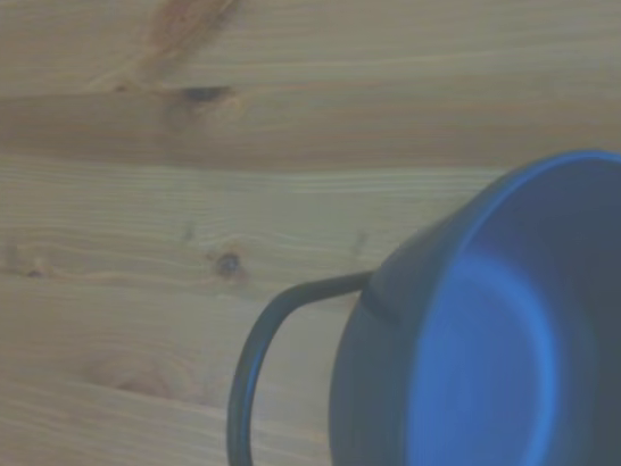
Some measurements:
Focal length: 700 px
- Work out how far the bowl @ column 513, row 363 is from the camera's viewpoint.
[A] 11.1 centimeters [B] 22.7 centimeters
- [B] 22.7 centimeters
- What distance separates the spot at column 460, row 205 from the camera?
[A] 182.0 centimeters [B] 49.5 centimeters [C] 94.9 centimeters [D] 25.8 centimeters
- [D] 25.8 centimeters
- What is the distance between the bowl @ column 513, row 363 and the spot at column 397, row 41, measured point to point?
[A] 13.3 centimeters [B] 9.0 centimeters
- [A] 13.3 centimeters
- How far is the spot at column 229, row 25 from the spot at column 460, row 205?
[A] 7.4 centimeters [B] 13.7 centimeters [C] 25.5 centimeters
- [B] 13.7 centimeters
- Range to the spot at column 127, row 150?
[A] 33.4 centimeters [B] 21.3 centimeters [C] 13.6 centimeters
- [A] 33.4 centimeters
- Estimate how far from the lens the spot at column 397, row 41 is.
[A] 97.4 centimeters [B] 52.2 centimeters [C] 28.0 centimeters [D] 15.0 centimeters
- [C] 28.0 centimeters
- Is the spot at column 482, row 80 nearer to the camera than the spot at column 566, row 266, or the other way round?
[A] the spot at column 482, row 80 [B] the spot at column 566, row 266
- [B] the spot at column 566, row 266
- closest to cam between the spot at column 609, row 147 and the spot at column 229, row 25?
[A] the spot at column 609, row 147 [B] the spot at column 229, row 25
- [A] the spot at column 609, row 147
